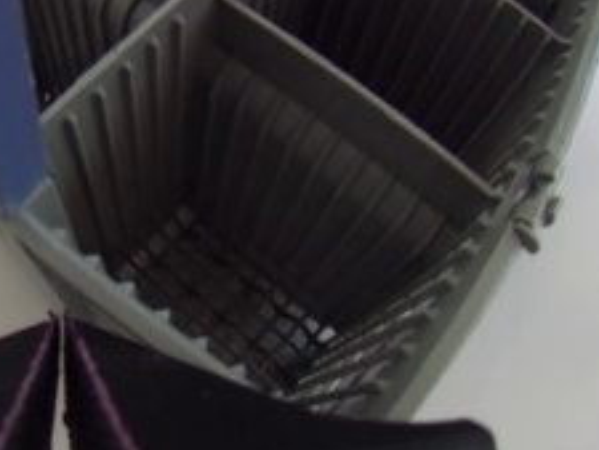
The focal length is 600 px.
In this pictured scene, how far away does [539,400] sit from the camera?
220 mm

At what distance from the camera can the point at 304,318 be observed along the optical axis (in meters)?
0.199

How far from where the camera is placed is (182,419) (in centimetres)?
5.6

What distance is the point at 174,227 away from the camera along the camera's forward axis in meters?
0.199

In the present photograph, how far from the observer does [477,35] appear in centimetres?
17.7

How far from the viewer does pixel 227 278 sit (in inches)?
7.85

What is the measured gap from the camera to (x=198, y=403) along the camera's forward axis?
62mm

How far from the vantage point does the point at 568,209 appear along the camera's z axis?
9.94 inches
